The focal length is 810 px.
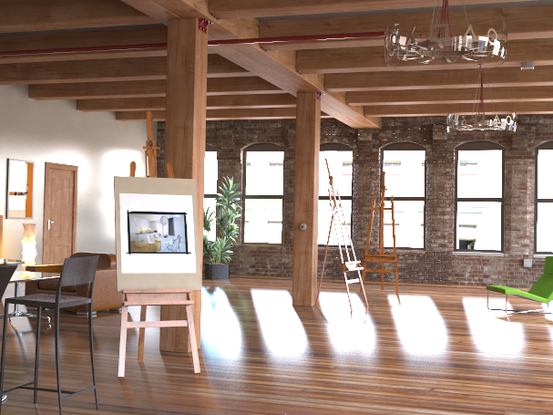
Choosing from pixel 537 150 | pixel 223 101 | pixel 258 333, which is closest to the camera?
pixel 258 333

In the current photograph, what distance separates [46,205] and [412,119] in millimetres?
7193

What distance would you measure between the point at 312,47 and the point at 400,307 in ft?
14.9

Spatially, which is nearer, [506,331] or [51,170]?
[506,331]

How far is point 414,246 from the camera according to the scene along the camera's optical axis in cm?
1612

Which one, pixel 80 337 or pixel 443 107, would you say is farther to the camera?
pixel 443 107

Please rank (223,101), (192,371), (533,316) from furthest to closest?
1. (223,101)
2. (533,316)
3. (192,371)

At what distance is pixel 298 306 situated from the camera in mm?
11504

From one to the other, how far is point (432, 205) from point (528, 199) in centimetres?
180

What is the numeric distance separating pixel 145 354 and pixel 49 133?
292 inches

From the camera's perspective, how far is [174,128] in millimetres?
7451

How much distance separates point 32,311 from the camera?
33.5 ft

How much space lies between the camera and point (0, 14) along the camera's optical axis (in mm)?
8048

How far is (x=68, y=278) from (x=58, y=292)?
0.11 m

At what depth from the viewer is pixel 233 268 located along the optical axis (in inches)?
673

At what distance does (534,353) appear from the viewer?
787 centimetres

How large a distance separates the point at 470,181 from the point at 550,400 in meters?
10.4

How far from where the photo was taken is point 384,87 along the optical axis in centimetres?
1134

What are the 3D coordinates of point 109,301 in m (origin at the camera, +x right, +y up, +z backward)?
(-2.12, -1.19, -10.25)

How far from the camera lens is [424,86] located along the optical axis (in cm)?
1120

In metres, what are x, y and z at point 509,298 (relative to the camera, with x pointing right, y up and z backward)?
(3.89, -1.52, -13.57)

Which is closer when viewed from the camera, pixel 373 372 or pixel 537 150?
pixel 373 372

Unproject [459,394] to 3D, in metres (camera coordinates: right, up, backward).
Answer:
(1.33, -1.35, -5.90)
